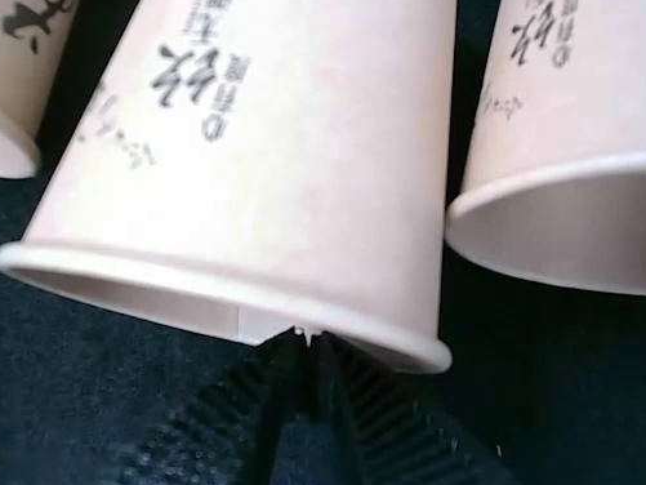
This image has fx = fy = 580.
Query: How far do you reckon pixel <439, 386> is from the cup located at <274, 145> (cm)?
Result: 8.1
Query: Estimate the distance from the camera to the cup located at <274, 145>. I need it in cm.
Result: 7.9
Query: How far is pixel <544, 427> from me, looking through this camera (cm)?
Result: 13.3
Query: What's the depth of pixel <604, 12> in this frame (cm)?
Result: 7.8
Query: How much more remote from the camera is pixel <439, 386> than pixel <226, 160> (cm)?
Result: 5.9
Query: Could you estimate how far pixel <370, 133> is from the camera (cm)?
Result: 8.7
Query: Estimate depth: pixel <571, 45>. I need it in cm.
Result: 8.1
